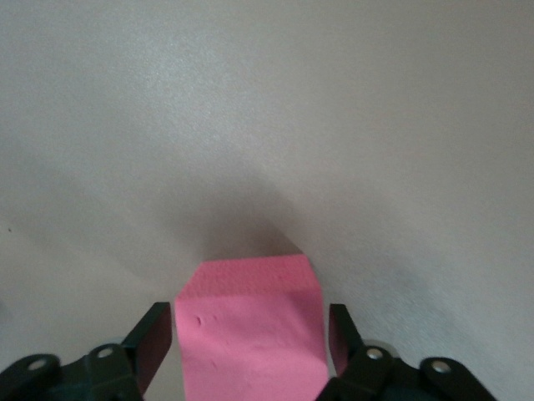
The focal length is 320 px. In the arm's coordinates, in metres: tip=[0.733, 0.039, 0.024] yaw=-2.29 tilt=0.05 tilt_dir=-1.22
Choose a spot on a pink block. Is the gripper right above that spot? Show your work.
Pink block: pixel (249, 313)
Spot straight below the gripper: (249, 326)
Gap right in the picture ≈ 0.001 m
Gap up in the picture ≈ 0.020 m
Picture right, in the arm's axes = (cos(yaw), sin(yaw)) = (cos(-2.29), sin(-2.29)) = (-0.659, -0.752)
Picture up, in the arm's axes = (-sin(yaw), cos(yaw)) = (0.752, -0.659)
Move = gap right × picture right + gap up × picture up = 0.001 × (-0.659, -0.752) + 0.020 × (0.752, -0.659) = (0.014, -0.014) m
Target = tip + move = (0.733, 0.039) + (0.014, -0.014) = (0.747, 0.025) m
Distance to move = √(0.014² + (-0.014)²) = 0.01980 m
Lined up (within 0.02 m)? 0.01980 < 0.02, so yes
